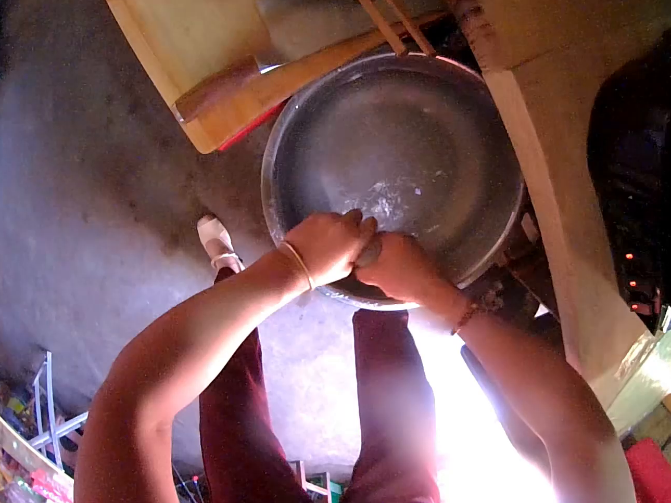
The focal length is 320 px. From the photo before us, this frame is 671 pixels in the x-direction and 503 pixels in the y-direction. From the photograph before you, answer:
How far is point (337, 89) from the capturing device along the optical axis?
41.1cm

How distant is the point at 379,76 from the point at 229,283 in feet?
1.127

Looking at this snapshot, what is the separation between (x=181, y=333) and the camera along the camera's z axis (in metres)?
0.241

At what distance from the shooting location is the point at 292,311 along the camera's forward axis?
1.069 meters

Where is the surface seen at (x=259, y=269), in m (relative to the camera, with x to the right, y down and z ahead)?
(-0.072, 0.017, 0.298)

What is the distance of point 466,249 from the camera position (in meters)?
0.477

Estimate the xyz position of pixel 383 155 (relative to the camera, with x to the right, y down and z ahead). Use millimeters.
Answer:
(67, -138, 444)

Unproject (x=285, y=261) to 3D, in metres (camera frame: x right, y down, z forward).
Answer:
(-0.050, 0.010, 0.318)

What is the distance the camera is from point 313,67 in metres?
0.292

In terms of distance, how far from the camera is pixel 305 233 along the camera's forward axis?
0.343 m

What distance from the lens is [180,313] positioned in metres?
0.245

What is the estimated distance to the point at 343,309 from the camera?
1070mm

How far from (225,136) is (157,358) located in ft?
0.749

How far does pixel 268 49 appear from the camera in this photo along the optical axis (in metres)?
0.270
